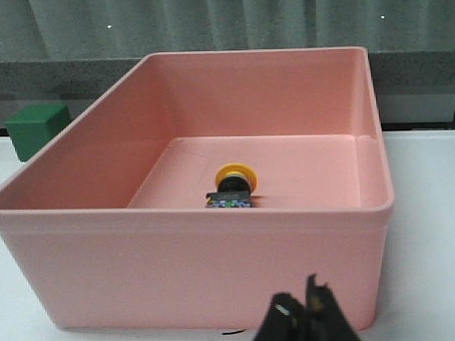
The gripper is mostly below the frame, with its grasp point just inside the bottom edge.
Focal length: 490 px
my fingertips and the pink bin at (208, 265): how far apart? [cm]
18.7 cm away.

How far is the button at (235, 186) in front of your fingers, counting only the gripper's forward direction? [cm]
Looks like 30.6 cm.

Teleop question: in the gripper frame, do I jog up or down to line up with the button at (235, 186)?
In the gripper's frame, the vertical direction toward the button at (235, 186) is down.

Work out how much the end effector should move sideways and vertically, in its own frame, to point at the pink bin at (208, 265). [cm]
Move the gripper 5.5 cm left and 7.3 cm down.

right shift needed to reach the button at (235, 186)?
No

